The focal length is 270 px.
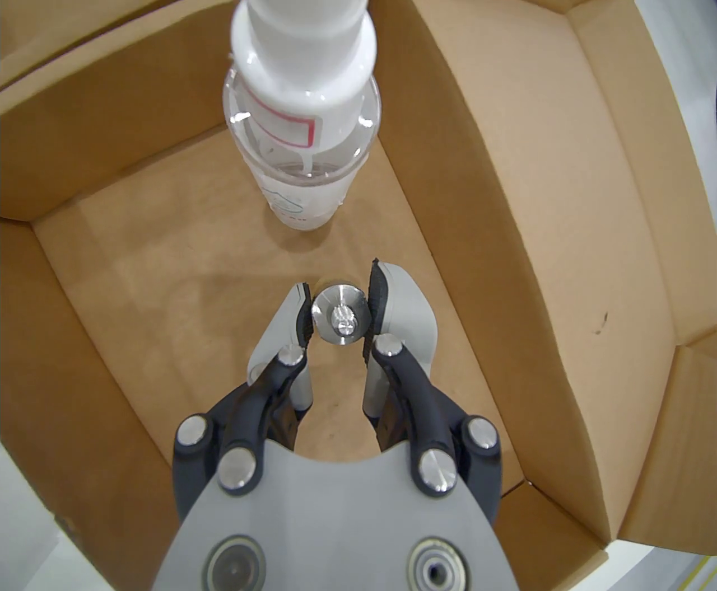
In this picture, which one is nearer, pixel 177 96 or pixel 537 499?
pixel 177 96

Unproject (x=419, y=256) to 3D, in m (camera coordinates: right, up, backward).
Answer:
(0.044, 0.019, -0.172)

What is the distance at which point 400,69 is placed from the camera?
11.8 cm

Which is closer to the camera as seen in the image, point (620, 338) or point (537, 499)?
point (620, 338)

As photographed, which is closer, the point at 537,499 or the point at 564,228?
the point at 564,228

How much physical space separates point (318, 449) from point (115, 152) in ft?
0.655

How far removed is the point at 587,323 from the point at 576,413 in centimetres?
4.5

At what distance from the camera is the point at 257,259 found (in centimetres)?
15.7

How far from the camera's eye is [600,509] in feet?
0.432

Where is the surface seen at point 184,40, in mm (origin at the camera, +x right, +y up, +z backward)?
(-62, 92, -94)

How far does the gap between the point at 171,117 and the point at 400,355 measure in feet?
0.497

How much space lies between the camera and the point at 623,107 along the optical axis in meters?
0.194

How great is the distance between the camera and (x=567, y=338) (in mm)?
118

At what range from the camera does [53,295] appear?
0.133m

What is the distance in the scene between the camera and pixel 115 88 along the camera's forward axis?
97 mm

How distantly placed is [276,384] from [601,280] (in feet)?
0.584

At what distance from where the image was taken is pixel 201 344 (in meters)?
0.154

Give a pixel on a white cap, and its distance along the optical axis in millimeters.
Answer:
(305, 112), 51 millimeters
